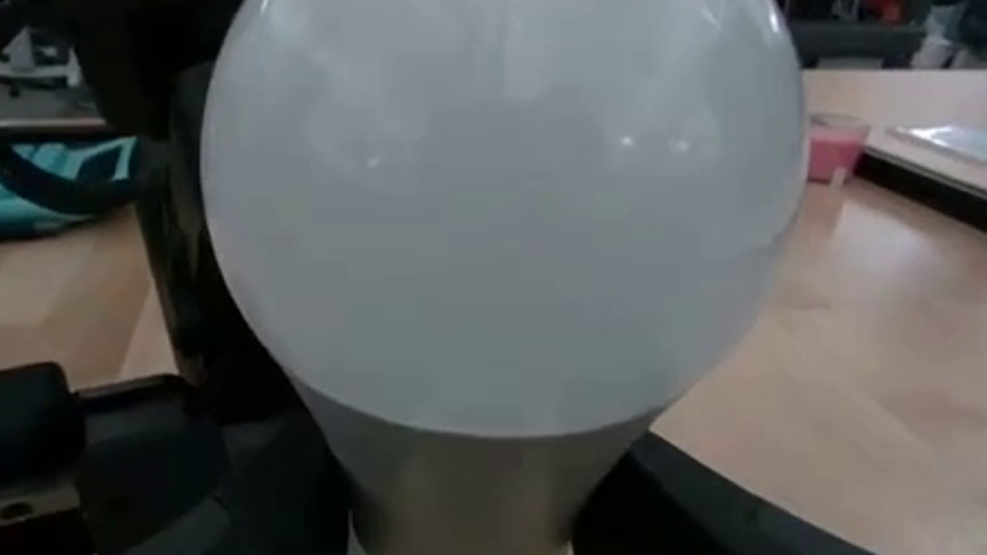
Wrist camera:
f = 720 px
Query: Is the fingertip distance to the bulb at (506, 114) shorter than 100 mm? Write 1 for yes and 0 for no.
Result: 1
